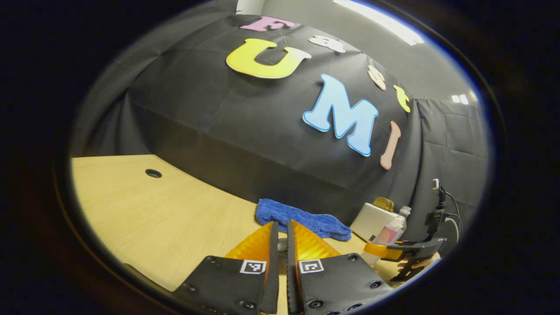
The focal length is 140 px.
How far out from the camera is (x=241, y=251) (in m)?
0.075

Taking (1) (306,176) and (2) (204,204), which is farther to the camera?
(1) (306,176)

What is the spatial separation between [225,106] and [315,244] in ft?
1.705

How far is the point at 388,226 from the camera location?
0.739ft

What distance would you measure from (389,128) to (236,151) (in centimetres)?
81.0

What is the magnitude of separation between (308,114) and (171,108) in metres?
0.554

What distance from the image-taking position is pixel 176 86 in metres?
0.377

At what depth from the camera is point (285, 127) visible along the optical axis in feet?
1.630

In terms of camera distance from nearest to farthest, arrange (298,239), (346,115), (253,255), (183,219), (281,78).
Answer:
(253,255) < (298,239) < (183,219) < (281,78) < (346,115)

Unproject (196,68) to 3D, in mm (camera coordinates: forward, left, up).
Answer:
(381, 356, 452)

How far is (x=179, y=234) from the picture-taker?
0.159 meters

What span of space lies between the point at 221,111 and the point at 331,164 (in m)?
0.484

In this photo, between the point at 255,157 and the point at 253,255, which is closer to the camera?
the point at 253,255

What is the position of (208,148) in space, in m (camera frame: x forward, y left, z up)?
(0.452, 0.254, 0.056)

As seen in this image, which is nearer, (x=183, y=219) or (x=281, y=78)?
(x=183, y=219)

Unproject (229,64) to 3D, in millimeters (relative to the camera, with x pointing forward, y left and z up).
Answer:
(403, 203, 442)

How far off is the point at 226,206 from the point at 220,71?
0.570 metres

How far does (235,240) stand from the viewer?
22.7cm

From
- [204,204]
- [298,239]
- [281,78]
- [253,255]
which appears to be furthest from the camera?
[281,78]

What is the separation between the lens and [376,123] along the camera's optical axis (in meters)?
0.580

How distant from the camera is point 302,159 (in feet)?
1.695

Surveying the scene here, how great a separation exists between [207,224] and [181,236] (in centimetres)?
8.0

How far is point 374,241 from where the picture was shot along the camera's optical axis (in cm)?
23.4
